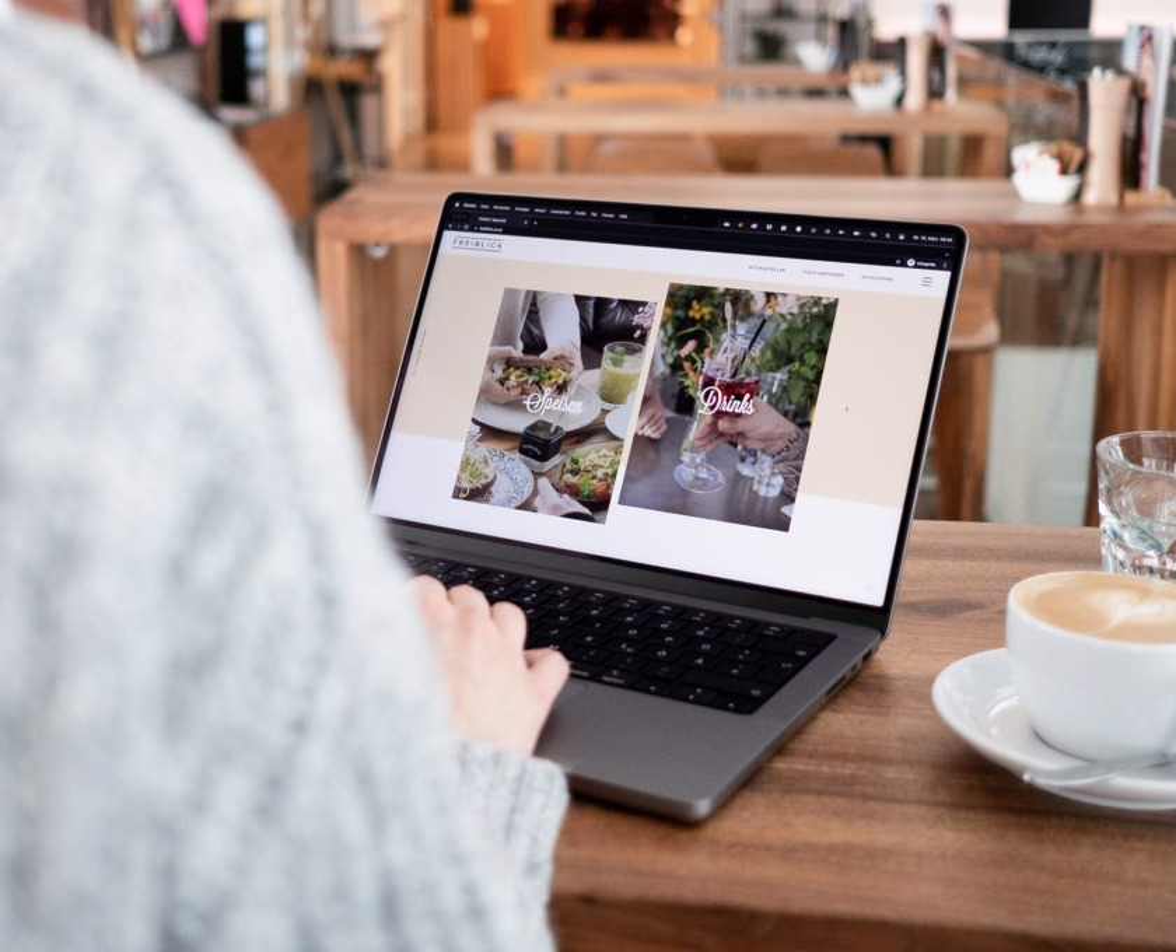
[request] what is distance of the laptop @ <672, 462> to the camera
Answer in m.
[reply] 1.31 m.
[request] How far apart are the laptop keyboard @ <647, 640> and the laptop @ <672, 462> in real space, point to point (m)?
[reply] 0.13 m.
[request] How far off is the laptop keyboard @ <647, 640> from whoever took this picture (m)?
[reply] 1.24 m.
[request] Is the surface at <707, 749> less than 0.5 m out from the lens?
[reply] No.
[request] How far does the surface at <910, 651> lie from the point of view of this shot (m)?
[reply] 1.26 m.
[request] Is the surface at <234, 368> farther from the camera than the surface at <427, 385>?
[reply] No.
